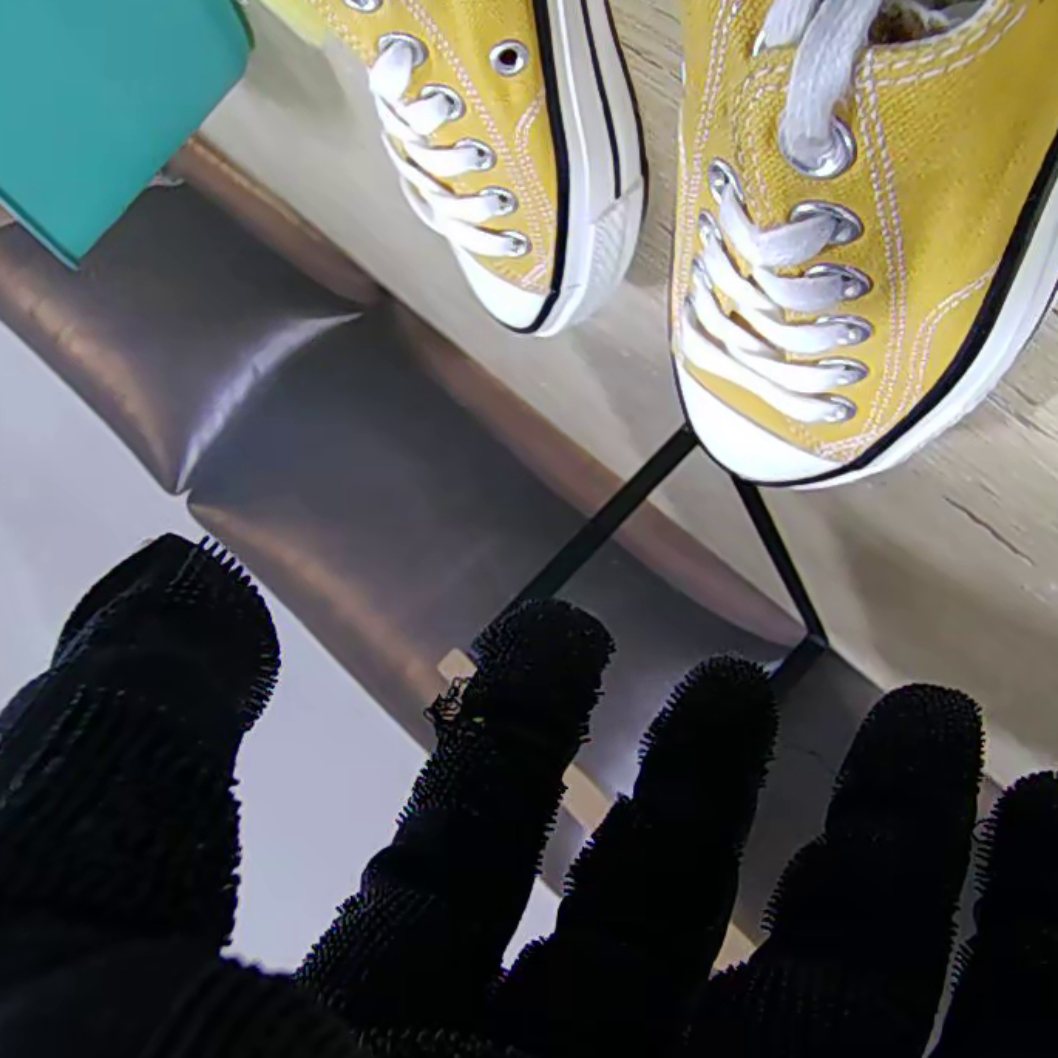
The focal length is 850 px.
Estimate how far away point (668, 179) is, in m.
0.257
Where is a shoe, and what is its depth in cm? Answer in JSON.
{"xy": [488, 53], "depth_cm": 20.0}
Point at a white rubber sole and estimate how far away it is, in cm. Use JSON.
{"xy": [742, 447], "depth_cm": 23.4}
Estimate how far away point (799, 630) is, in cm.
51.1
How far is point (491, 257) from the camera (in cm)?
27.6
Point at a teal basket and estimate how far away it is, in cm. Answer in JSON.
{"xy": [62, 76], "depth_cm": 38.2}
